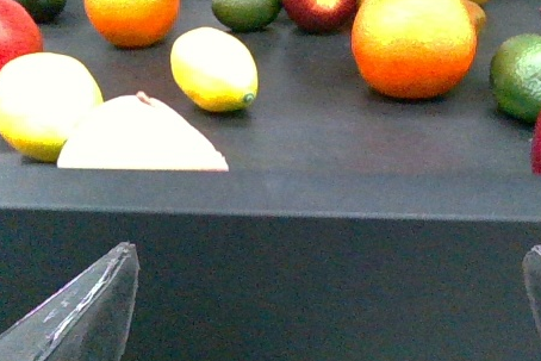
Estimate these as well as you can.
Input: As the camera sees it, on which side, right or left, is the rounder yellow fruit @ (45, 103) free to be touched without a sideways swipe also catching the lemon?
Output: left
Input: Seen from the reverse side of a transparent slide of this photo, which side of the rounder yellow fruit @ (45, 103) is the lemon on: right or left?
Output: left
